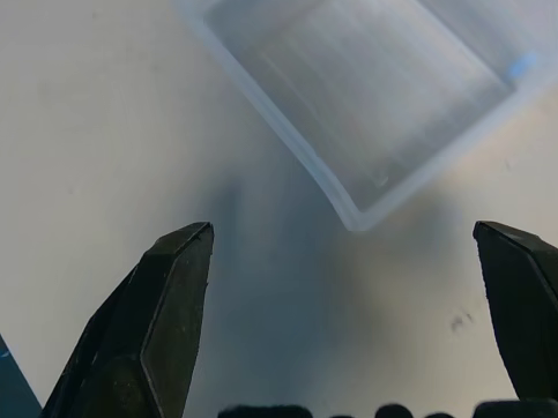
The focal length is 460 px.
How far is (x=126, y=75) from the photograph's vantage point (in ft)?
0.694

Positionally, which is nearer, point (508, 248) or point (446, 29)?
point (508, 248)

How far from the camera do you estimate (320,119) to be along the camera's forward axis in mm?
187

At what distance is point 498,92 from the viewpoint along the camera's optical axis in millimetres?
178

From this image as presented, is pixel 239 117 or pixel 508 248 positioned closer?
pixel 508 248

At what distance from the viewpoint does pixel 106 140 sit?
20.4 centimetres

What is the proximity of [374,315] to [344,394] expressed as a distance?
29 mm

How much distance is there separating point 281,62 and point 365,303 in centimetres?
10.8

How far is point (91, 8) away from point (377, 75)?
0.142 meters

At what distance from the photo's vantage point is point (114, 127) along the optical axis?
205 millimetres

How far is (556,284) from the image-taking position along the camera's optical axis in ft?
0.282

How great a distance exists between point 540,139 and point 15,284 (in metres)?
0.218

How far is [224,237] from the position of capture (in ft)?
0.598

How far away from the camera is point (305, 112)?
189 mm

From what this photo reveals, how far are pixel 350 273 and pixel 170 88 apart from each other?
0.113 meters

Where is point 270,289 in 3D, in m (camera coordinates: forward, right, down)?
(0.174, -0.003, 0.031)

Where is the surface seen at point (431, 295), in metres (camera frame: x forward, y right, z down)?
(0.163, 0.056, 0.031)

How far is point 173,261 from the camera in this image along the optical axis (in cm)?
10.0

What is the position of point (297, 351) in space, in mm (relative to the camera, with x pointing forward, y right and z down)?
(166, 7, 52)

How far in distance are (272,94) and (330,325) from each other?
0.098 metres
